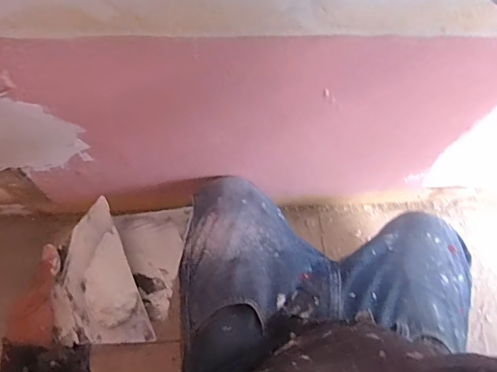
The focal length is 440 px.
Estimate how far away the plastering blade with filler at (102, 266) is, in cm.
42.9
